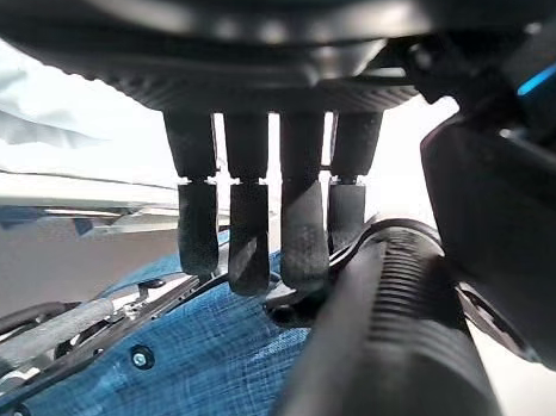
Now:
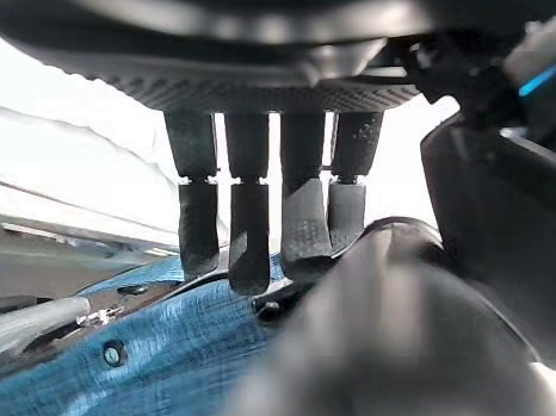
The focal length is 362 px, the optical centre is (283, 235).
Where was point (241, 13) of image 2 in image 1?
on the gripper
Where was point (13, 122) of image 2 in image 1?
hidden
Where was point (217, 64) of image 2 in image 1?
on the gripper
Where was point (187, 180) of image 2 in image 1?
on the gripper
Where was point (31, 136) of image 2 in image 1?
hidden
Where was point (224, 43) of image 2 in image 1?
on the gripper
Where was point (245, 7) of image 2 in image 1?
on the gripper
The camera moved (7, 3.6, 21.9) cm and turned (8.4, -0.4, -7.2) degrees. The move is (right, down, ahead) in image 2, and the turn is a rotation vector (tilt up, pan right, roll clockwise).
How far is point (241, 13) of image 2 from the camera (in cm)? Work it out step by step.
In image 1: it moves with the camera, so can't triangulate
Estimated depth ≈ 4.8 cm
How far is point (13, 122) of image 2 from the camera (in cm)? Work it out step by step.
In image 1: hidden, so can't triangulate
Estimated depth ≈ 25.9 cm
